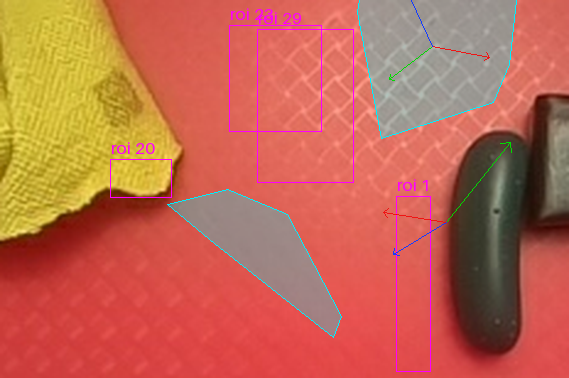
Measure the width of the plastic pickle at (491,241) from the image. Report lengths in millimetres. 22
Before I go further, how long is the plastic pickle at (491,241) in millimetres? 69
